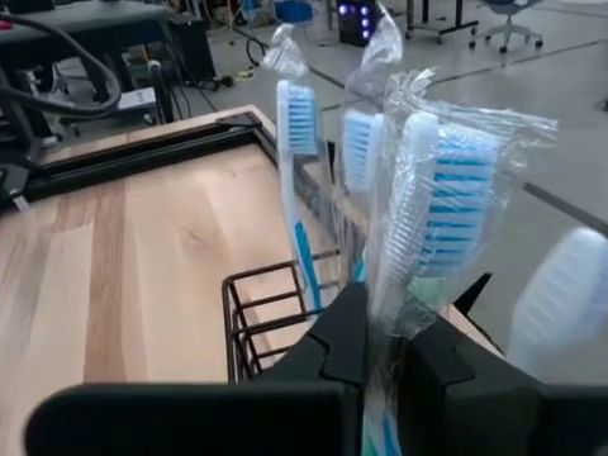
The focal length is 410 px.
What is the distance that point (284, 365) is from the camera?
6.5 cm

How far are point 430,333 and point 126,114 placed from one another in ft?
11.471

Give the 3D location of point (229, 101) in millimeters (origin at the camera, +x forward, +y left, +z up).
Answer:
(3461, 604, 1042)

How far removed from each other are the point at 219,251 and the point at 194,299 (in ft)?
0.216

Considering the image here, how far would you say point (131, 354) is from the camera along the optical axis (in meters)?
0.324

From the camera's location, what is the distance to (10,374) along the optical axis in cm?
32.3

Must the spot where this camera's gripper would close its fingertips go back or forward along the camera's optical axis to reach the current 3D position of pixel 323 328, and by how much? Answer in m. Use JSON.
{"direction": "back", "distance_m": 0.030}

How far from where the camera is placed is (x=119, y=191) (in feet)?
1.802

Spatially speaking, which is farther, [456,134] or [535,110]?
[535,110]

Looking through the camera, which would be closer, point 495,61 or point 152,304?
point 152,304

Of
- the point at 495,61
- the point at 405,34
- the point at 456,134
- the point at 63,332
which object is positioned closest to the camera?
the point at 456,134

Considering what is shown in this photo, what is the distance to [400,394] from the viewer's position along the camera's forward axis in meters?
0.080

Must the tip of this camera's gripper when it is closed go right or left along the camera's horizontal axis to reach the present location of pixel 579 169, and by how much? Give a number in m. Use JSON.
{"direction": "right", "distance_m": 1.373}

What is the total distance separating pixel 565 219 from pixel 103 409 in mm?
1989

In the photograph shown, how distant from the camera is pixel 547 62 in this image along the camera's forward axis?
11.019ft

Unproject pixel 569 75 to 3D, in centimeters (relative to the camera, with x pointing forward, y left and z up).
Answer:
(305.8, -207.7, 119.6)

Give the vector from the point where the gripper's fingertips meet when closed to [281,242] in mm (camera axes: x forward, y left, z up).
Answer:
(305, 40, 4)

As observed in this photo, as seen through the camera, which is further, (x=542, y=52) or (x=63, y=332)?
(x=542, y=52)

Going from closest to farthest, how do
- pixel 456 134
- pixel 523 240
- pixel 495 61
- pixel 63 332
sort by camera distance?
pixel 456 134 < pixel 63 332 < pixel 523 240 < pixel 495 61

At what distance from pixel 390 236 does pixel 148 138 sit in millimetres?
631

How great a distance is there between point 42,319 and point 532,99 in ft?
10.389

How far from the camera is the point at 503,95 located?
2.891 metres

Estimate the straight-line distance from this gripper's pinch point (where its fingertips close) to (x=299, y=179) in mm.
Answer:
86

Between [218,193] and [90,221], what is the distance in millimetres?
149

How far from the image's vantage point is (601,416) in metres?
0.033

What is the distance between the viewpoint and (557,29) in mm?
4067

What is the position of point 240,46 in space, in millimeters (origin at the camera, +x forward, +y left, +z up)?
(4851, 733, 2113)
